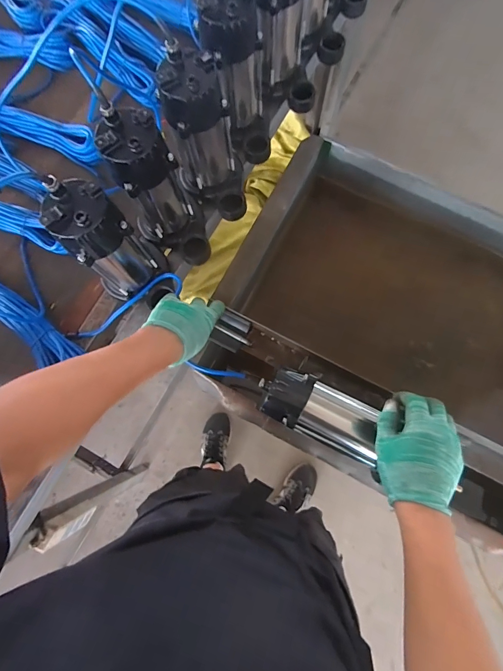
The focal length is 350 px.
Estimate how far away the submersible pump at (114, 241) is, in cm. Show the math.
Endpoints: (43, 177), (160, 298)
Physical size ≈ 26.3 cm
Apparent size = √((160 - 43)² + (298 - 177)²) = 168 px
Depth = focal length · physical size / apparent size = 350 · 26.3 / 168 = 54.8 cm
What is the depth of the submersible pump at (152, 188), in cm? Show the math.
Endpoints: (103, 96), (190, 264)
Physical size ≈ 30.9 cm
Apparent size = √((190 - 103)² + (264 - 96)²) = 189 px
Depth = focal length · physical size / apparent size = 350 · 30.9 / 189 = 57.2 cm
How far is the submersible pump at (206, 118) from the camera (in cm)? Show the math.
Endpoints: (175, 40), (223, 218)
Physical size ≈ 30.7 cm
Apparent size = √((223 - 175)² + (218 - 40)²) = 184 px
Depth = focal length · physical size / apparent size = 350 · 30.7 / 184 = 58.4 cm
